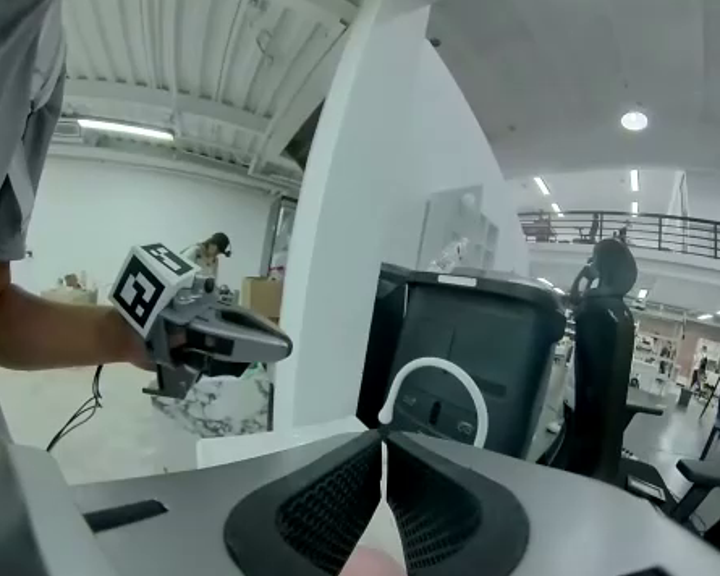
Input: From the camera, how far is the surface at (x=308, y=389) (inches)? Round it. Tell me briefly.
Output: Relative to the camera, the surface at (x=308, y=389) sits at a depth of 27 inches.
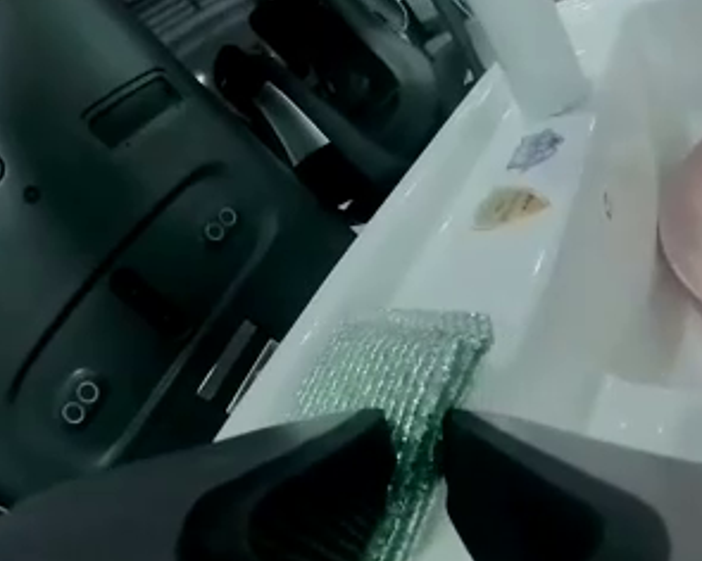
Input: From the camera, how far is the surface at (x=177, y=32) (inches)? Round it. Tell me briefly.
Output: Relative to the camera, the surface at (x=177, y=32) sits at a depth of 21 inches.
